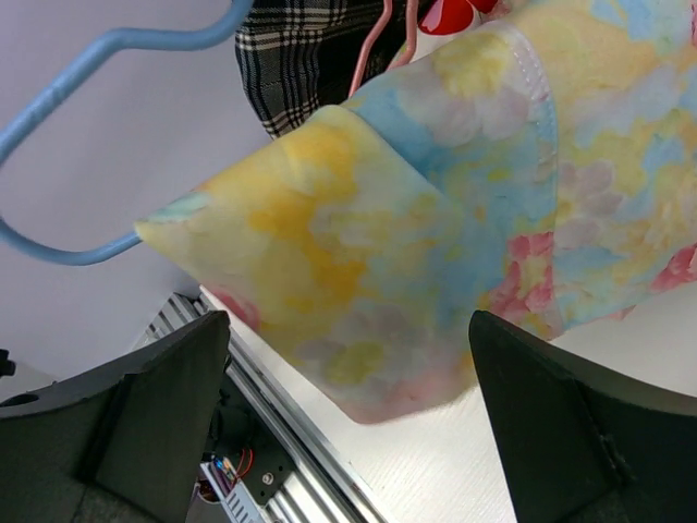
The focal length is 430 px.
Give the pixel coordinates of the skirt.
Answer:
(435, 218)

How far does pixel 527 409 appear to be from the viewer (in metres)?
0.103

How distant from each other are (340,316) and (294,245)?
34 millimetres

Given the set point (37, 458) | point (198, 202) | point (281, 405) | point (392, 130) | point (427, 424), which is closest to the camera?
point (37, 458)

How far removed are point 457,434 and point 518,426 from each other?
0.382 metres

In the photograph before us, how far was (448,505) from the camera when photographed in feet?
1.434

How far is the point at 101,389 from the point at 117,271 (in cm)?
68.9

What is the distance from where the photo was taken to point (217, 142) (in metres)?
0.685

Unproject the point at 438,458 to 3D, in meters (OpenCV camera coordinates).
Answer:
(0.092, 0.207, 0.458)

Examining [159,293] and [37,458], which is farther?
[159,293]

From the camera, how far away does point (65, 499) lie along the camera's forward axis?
68 mm

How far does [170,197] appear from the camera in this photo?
0.681 meters

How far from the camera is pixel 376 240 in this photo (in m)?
0.137

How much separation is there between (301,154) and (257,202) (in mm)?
19

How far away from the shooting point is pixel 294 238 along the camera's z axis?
0.124 metres

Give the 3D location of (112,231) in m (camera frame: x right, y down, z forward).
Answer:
(-0.367, -0.053, 0.646)

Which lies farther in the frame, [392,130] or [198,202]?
[392,130]

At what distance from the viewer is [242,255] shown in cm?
11.8
